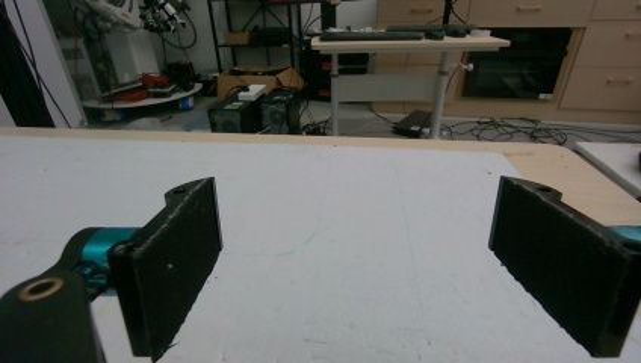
Say which is nearer to the lens: the spot at column 354, row 145 or the spot at column 266, row 58.
spot at column 354, row 145
Which is further into the scene, the spot at column 452, row 100 or the spot at column 52, row 65?
spot at column 452, row 100
between the spot at column 535, row 112 and the spot at column 23, row 89 which is further from camera
spot at column 535, row 112
What's the camera's distance to the spot at column 600, row 194, in metres?
0.34
